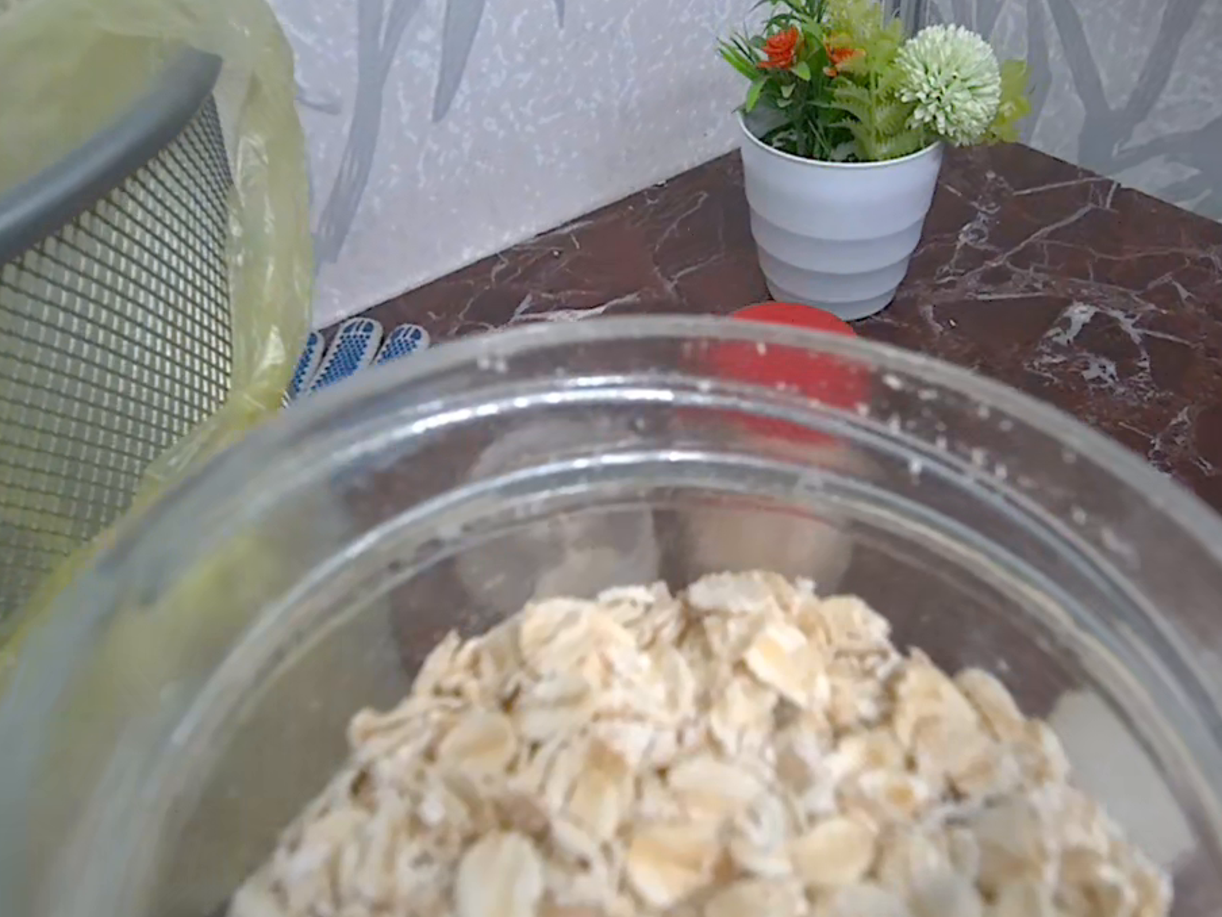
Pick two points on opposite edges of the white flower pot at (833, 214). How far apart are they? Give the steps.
Physical size: about 10.4 cm
Opposite edges: (751, 218), (920, 235)
Apparent size = sqrt((920 - 751)^2 + (235 - 218)^2) = 170 px
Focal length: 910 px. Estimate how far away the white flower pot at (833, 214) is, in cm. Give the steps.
Distance = focal length * physical size / apparent size = 910 * 10.4 / 170 = 55.7 cm
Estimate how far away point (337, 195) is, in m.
0.615
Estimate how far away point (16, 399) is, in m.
0.157
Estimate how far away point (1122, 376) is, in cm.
56.3
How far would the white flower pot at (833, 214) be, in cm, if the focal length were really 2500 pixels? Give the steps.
Distance = focal length * physical size / apparent size = 2500 * 10.4 / 170 = 152.9 cm
